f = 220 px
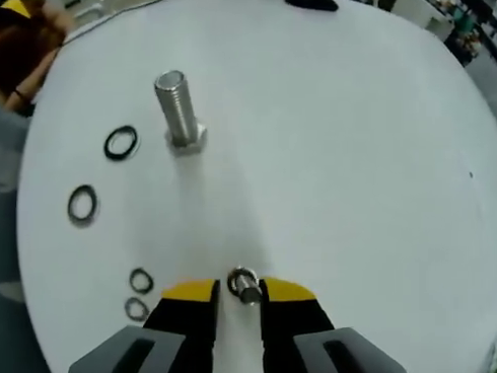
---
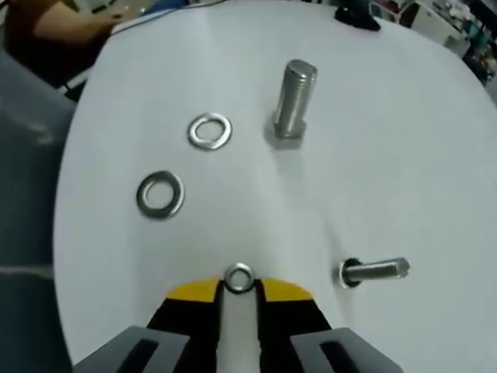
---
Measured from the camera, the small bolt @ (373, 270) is 9.1 centimetres away.
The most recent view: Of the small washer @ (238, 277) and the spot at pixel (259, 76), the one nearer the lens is the small washer @ (238, 277).
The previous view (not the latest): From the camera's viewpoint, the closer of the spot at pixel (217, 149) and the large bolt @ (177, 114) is the large bolt @ (177, 114).
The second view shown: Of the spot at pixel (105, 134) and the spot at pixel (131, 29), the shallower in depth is the spot at pixel (105, 134).
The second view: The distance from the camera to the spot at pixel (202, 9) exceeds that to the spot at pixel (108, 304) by 17.3 centimetres.
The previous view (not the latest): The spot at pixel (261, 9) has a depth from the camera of 25.8 centimetres.
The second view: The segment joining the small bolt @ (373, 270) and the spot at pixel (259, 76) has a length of 19.5 centimetres.
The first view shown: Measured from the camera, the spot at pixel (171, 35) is 21.8 centimetres away.
